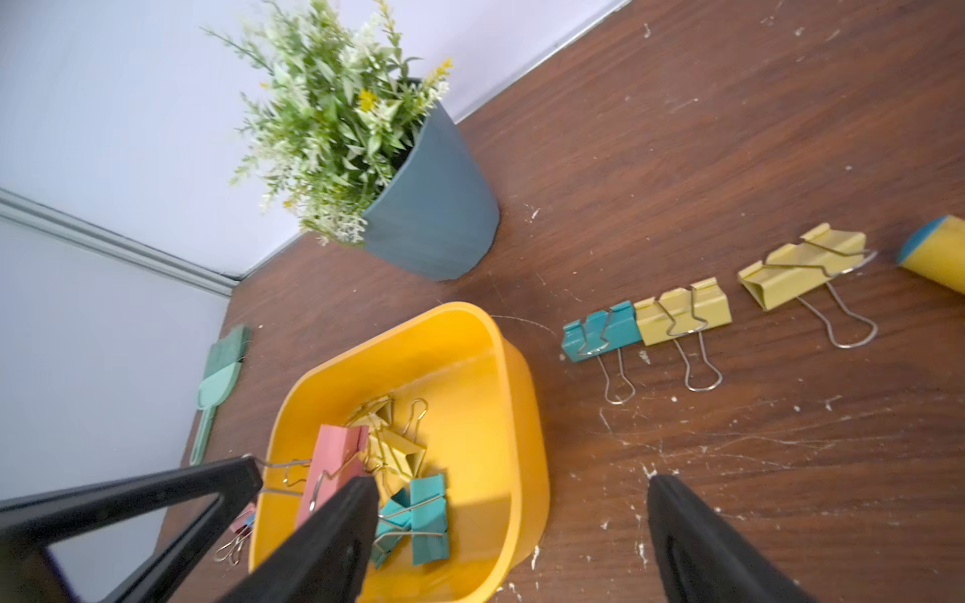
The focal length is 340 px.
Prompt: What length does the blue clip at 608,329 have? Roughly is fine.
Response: 5 cm

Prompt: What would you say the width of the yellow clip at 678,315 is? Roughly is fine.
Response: 3 cm

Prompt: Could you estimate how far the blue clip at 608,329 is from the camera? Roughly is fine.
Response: 23 cm

